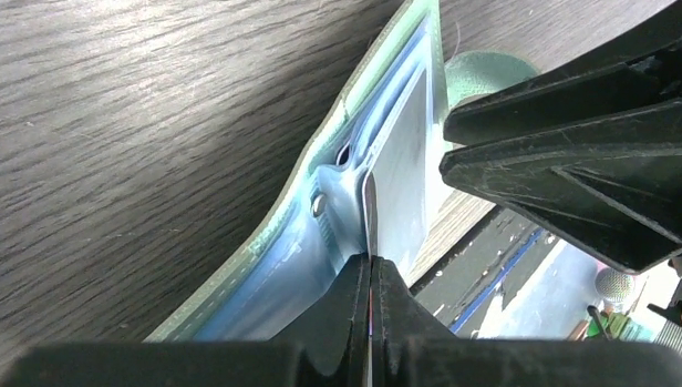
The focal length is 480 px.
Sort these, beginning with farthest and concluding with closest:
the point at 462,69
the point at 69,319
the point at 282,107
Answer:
the point at 462,69
the point at 282,107
the point at 69,319

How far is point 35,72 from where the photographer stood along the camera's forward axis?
0.089 metres

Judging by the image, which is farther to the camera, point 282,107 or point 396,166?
point 396,166

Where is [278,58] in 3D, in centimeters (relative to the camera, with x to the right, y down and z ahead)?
(-1.6, -3.5, 12.6)

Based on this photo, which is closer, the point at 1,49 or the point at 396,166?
the point at 1,49

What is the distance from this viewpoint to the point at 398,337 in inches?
3.20

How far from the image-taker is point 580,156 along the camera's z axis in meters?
0.139

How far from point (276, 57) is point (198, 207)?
0.141 ft

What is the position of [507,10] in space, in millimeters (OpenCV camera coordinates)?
(72, -79, 204)

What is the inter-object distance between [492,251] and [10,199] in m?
0.261

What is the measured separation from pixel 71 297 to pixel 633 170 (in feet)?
0.515

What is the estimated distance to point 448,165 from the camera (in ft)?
0.521

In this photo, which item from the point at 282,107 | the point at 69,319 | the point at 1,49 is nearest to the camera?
the point at 1,49

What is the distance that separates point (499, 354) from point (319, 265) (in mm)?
110

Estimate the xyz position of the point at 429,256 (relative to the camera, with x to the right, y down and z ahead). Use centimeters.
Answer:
(4.4, 3.1, 23.5)

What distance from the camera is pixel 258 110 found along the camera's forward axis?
127mm

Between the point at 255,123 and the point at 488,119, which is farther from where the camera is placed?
the point at 488,119

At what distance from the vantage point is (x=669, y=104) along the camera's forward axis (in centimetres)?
12.7

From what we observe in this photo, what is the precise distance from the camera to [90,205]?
0.104 meters

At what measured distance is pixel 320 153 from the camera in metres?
0.132

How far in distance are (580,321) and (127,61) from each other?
0.768 meters

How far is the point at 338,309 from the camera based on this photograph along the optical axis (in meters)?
0.097

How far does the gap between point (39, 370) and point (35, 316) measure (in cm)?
8.3
